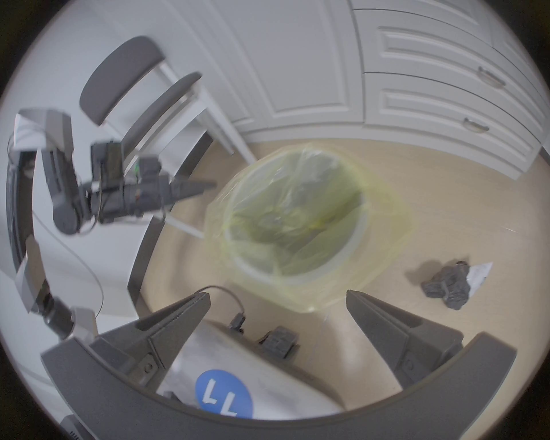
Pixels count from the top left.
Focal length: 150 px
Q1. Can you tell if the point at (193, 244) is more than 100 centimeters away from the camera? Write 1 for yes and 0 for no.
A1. 0

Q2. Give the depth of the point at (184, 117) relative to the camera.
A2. 28.3 centimeters

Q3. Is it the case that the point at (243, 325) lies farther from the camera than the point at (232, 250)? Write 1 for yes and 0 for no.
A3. 1

